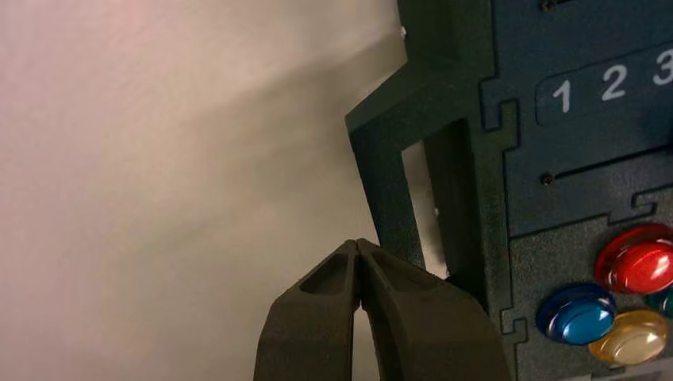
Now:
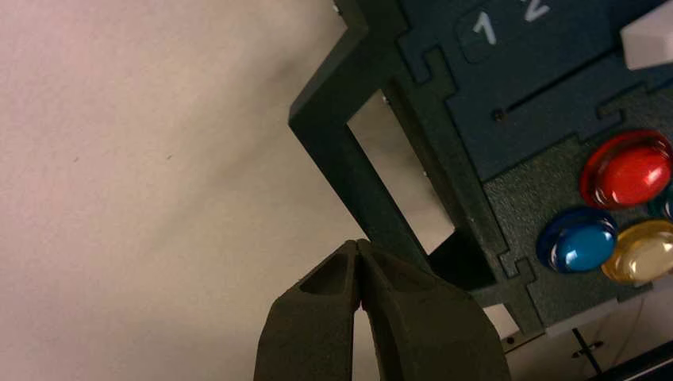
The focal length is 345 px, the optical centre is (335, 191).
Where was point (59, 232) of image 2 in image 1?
[190, 148]
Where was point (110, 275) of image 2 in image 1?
[219, 210]
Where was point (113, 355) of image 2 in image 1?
[175, 299]
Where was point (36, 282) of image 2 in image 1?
[137, 197]
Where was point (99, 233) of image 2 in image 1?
[232, 161]
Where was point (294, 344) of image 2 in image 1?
on the gripper
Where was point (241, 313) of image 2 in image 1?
hidden
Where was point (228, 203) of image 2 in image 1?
hidden
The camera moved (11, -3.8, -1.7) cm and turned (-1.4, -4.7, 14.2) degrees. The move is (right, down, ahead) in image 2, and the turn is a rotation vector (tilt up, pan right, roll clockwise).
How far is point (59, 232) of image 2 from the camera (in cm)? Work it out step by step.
Match in image 1: (190, 148)
Lens distortion: small
With the camera's turn undone = (190, 148) rotated by (1.4, 4.7, -14.2) degrees = (215, 173)
Parallax in x = 215 − 59 = 156 px
Pixels from centre = 215 − 335 = -120 px
Depth = (focal length × move right − pixels from centre × move ahead) ÷ parallax = (345 × 11 − (-120) × (-1.7)) ÷ 156 = (3795 − 204) ÷ 156 = 3591 ÷ 156 = 23.0 cm
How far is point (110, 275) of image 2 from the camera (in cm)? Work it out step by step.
Match in image 1: (219, 210)
Lens distortion: small
With the camera's turn undone = (219, 210) rotated by (1.4, 4.7, -14.2) degrees = (257, 225)
Parallax in x = 257 − 110 = 147 px
Pixels from centre = 257 − 335 = -78 px
Depth = (focal length × move right − pixels from centre × move ahead) ÷ parallax = (345 × 11 − (-78) × (-1.7)) ÷ 147 = (3795 − 132.6) ÷ 147 = 3662.4 ÷ 147 = 24.9 cm
